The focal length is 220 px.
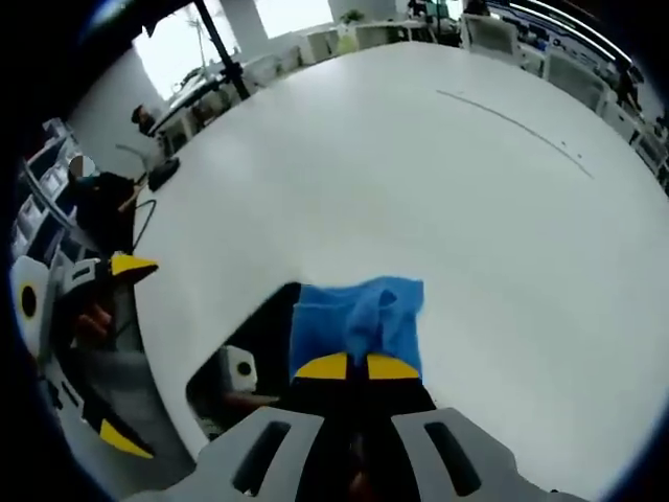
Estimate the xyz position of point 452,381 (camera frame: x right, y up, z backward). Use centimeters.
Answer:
(6.8, -8.1, -11.5)

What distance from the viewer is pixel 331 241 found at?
180mm

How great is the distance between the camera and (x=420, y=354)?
128 mm

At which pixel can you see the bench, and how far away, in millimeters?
[439, 199], 180 millimeters

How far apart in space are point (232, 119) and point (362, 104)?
0.319m

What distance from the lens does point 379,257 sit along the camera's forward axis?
0.165m

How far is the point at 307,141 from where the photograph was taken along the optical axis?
25.9 centimetres

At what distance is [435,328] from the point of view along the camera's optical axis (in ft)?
0.438

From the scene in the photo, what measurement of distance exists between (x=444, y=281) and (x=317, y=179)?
0.518 feet

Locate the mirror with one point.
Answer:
[251, 350]

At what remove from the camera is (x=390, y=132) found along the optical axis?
238mm

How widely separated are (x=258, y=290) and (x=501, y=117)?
1.326 feet

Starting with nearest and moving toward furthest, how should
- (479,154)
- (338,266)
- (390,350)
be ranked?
(390,350) → (338,266) → (479,154)

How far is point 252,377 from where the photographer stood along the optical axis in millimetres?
135

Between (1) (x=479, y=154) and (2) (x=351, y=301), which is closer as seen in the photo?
(2) (x=351, y=301)

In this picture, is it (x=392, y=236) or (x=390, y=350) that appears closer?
(x=390, y=350)

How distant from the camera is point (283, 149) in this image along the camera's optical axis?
262mm

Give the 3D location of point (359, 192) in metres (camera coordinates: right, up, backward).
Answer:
(0.012, 0.058, -0.199)

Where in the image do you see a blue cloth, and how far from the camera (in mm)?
(358, 320), 114 mm

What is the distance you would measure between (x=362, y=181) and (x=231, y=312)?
0.557ft
